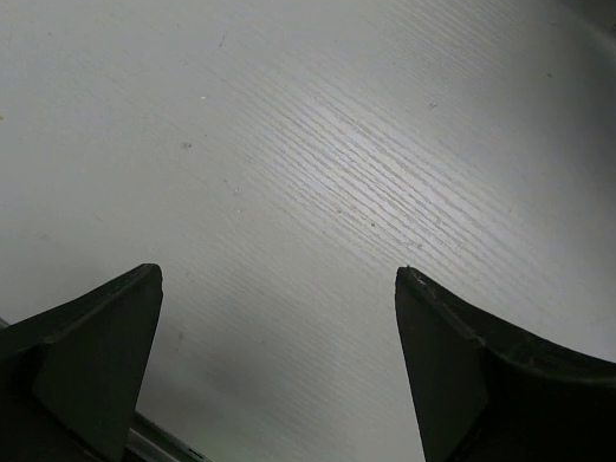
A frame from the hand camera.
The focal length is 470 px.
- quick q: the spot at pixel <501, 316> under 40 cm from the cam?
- Yes
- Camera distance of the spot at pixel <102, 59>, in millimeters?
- I'd estimate 254 mm.
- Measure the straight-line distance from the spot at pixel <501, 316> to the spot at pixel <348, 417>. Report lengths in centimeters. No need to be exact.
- Close to 10 cm.
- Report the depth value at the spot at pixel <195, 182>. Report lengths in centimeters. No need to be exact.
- It's 26 cm away.
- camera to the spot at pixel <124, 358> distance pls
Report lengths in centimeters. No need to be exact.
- Depth: 12 cm.
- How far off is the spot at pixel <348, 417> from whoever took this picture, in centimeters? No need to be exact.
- 26 cm from the camera.
